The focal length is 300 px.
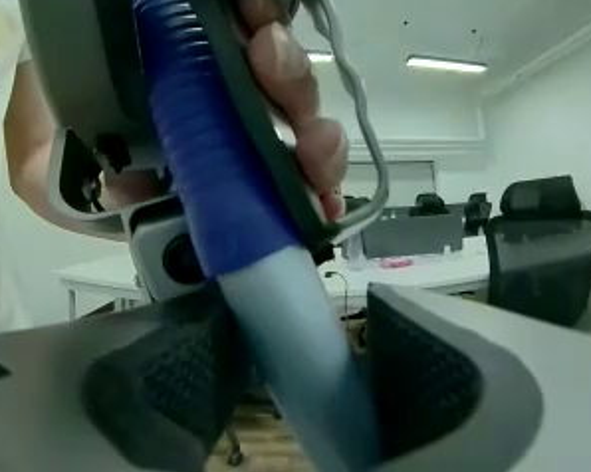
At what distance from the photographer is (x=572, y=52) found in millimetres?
2643

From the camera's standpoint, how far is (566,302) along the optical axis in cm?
110.2

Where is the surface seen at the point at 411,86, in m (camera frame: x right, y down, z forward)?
(2.082, -2.539, 4.573)

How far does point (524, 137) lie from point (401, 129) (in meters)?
2.072

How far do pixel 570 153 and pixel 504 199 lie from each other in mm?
3339

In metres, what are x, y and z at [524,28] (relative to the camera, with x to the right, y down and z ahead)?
(3.528, -2.845, 3.049)

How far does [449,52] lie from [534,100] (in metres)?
1.610

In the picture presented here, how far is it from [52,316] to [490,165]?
21.418 ft

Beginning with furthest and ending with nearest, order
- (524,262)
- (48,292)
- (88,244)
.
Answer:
(88,244), (48,292), (524,262)

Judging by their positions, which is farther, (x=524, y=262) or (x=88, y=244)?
(x=88, y=244)

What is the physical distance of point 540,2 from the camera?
8.020ft

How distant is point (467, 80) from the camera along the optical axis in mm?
4538

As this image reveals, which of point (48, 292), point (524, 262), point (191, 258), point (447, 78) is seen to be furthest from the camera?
point (447, 78)

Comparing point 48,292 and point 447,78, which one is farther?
point 447,78

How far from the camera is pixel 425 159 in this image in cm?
522.1

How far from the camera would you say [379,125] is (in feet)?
15.594

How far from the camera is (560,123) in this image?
10.458ft

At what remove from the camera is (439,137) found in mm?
4827

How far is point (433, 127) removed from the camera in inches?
188.24

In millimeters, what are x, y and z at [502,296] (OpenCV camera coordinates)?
(1019, 359, 1378)

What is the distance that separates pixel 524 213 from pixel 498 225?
14.9cm

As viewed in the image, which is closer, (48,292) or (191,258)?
(191,258)

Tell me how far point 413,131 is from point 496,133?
61.05 inches
